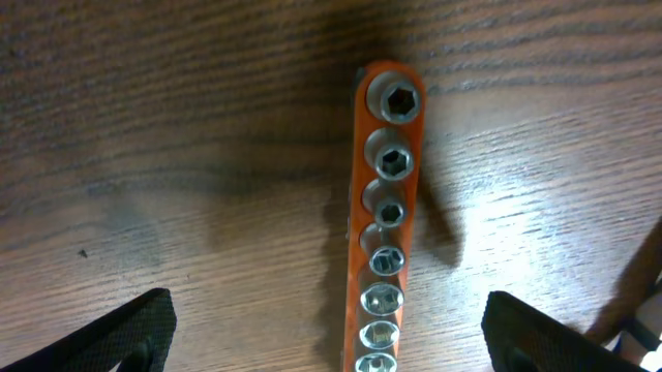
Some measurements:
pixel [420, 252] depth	11 centimetres
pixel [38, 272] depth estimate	11 centimetres
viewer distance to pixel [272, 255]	11 centimetres
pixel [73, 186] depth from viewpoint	10 centimetres
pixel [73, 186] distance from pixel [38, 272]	4 centimetres
